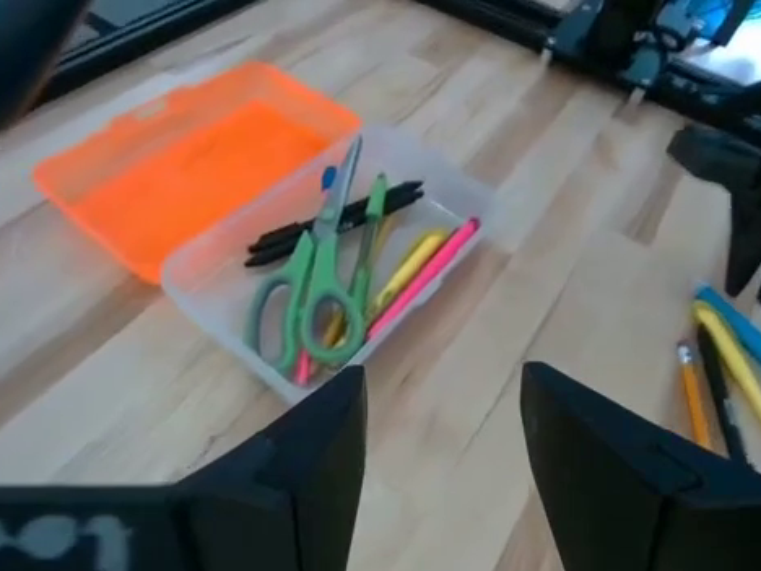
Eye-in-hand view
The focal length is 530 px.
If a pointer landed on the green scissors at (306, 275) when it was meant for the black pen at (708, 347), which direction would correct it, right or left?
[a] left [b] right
[b]
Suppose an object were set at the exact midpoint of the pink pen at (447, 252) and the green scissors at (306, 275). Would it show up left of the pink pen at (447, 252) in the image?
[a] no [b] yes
[b]
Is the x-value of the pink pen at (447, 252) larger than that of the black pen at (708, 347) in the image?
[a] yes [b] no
[b]
